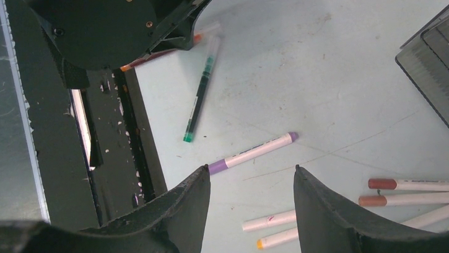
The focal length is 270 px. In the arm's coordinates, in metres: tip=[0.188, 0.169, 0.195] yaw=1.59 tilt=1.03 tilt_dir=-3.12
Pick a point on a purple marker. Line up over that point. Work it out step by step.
Purple marker: pixel (252, 152)
Spot straight below the gripper: (254, 175)
Offset right in the picture ≈ -0.001 m
Offset up in the picture ≈ 0.027 m
Picture right, in the arm's axes = (cos(yaw), sin(yaw)) = (cos(1.59), sin(1.59)) = (-0.019, 1.000)
Picture up, in the arm's axes = (-sin(yaw), cos(yaw)) = (-1.000, -0.019)
Move = offset right * picture right + offset up * picture up = -0.001 * (-0.019, 1.000) + 0.027 * (-1.000, -0.019) = (-0.027, -0.002) m
New position = tip + move = (0.188, 0.169) + (-0.027, -0.002) = (0.161, 0.167) m
Length of the move = sqrt((-0.027)^2 + (-0.002)^2) = 0.027 m
Lined up before the move (within 0.02 m)? 0.027 >= 0.02, so no
